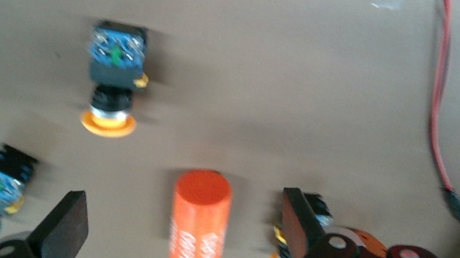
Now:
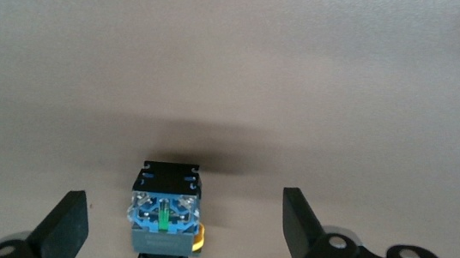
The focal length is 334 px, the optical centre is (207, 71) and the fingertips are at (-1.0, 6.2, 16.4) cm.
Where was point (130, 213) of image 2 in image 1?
[90, 47]
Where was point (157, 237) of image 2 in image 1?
[110, 70]
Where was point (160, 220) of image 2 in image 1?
[113, 57]
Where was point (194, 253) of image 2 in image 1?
[138, 89]
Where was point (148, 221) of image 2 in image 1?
[103, 57]
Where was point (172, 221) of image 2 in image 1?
[122, 58]
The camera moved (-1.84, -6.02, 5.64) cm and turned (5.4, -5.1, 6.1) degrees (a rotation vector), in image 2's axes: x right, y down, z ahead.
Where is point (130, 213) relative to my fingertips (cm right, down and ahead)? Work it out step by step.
Match in image 1: (90, 47)
Lens distortion: small
Without the rotation = (90, 47) rotated by (-5.4, 5.1, -6.1) degrees = (122, 89)
Disparity in y = 89 - 213 = -124 px
Pixels from centre = 89 - 71 = 18 px
Depth = (focal length * move down - pixels from centre * move ahead) / disparity = (334 * (-6.02) - 18 * 5.64) / (-124) = (-2010.68 - 101.52) / (-124) = -2112.2 / (-124) = 17.0 cm
Right of the camera = (x - centre x) * depth / focal length = (130 - 207) * 17.0 / 334 = -3.9 cm
Down from the camera = (y - centre y) * depth / focal length = (213 - 71) * 17.0 / 334 = 7.2 cm
Offset = (right, down, depth) - fingertips = (-3.9, 7.2, 17.0) - (-1.0, 6.2, 16.4) = (-2.9, 1.0, 0.6) cm
Between the fingers? maybe
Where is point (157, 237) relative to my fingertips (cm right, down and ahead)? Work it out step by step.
Match in image 1: (110, 70)
Lens distortion: small
Without the rotation = (110, 70) rotated by (-5.4, 5.1, -6.1) degrees = (143, 110)
Disparity in y = 110 - 237 = -127 px
Pixels from centre = 110 - 71 = 39 px
Depth = (focal length * move down - pixels from centre * move ahead) / disparity = (334 * (-6.02) - 39 * 5.64) / (-127) = (-2010.68 - 219.96) / (-127) = -2230.64 / (-127) = 17.6 cm
Right of the camera = (x - centre x) * depth / focal length = (157 - 207) * 17.6 / 334 = -2.6 cm
Down from the camera = (y - centre y) * depth / focal length = (237 - 71) * 17.6 / 334 = 8.7 cm
Offset = (right, down, depth) - fingertips = (-2.6, 8.7, 17.6) - (-1.0, 6.2, 16.4) = (-1.6, 2.5, 1.2) cm
Between the fingers? no
